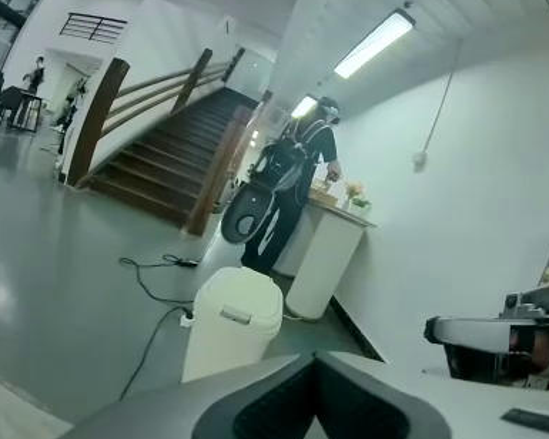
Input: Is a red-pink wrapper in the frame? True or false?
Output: False.
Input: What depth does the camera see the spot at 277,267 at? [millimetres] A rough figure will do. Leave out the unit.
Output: 2051
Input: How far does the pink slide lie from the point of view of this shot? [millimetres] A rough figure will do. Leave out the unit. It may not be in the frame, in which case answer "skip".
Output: skip
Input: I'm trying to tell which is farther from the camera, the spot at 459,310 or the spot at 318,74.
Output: spot at 318,74
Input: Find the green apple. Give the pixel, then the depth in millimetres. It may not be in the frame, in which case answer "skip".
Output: skip
